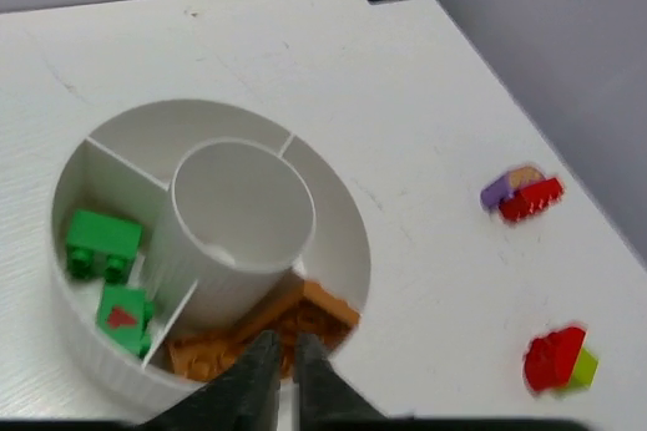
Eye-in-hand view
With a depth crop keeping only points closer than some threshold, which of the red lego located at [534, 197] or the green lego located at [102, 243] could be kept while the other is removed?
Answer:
The green lego.
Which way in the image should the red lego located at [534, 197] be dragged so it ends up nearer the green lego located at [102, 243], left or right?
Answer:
Left.
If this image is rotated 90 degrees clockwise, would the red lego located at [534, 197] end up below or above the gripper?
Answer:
Below.
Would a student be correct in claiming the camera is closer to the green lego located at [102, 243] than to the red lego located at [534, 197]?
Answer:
Yes.
